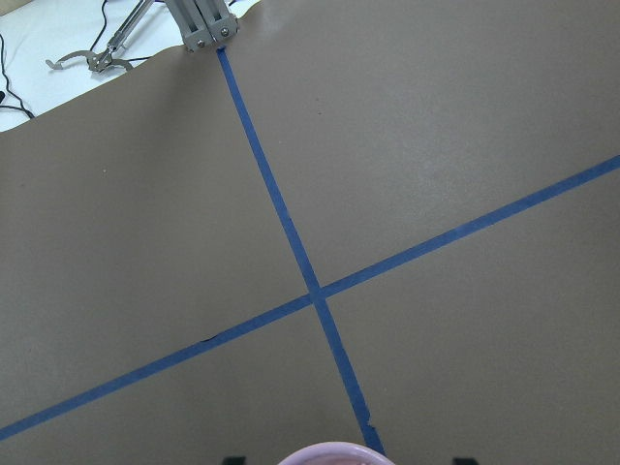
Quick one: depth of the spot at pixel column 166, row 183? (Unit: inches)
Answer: 18.5 in
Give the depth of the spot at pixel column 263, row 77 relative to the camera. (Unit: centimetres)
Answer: 51.0 cm
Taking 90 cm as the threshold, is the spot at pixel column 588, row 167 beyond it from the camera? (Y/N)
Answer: N
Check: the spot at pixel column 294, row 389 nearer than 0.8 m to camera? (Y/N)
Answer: Y
